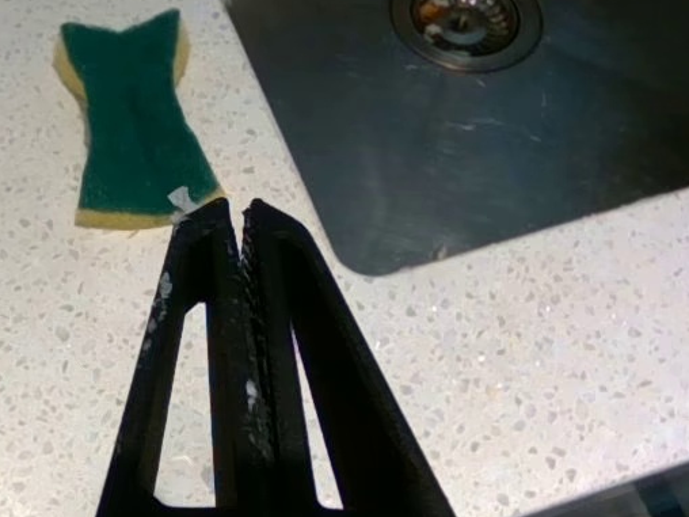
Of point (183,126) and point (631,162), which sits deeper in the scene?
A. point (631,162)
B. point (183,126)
A. point (631,162)
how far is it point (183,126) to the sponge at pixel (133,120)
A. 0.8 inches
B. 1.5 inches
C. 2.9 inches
A. 0.8 inches
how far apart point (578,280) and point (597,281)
0.3 inches
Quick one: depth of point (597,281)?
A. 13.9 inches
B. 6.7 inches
A. 13.9 inches
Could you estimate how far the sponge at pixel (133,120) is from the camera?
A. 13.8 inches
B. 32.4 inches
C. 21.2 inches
A. 13.8 inches
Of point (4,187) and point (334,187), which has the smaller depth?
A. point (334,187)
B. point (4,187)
B. point (4,187)
